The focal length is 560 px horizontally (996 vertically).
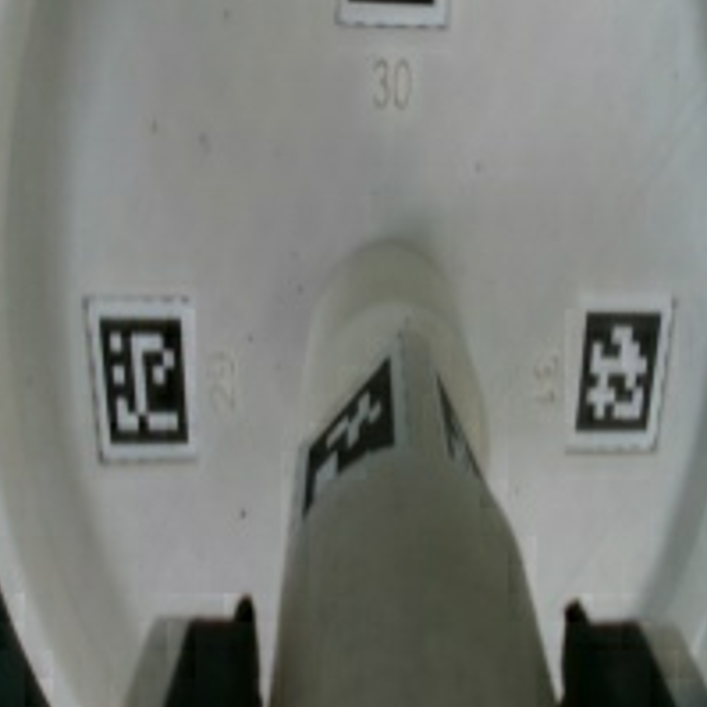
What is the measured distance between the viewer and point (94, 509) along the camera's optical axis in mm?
153

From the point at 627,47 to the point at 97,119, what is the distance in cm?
12.4

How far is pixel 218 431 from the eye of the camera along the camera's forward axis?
150mm

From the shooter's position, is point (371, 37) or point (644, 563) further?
point (644, 563)

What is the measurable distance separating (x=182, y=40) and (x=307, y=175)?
0.03 meters

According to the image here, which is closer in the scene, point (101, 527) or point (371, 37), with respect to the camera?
point (371, 37)

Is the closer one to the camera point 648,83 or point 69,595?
point 648,83

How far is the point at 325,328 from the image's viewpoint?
0.14 meters

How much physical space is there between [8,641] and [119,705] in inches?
1.36

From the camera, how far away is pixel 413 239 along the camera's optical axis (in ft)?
0.46

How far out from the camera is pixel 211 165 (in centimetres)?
13.5

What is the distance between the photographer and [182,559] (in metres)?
0.16

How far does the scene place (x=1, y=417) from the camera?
0.14 metres

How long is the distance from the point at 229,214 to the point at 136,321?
0.03 meters

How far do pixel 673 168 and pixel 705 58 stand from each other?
0.01 m

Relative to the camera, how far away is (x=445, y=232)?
0.14 m

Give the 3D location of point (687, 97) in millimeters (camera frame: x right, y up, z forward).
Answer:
(80, 35, 133)

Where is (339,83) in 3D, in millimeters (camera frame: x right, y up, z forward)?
(-3, 36, 132)

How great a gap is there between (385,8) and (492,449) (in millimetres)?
71

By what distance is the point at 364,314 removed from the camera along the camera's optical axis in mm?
132

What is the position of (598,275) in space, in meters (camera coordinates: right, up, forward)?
(0.063, 0.011, 0.143)
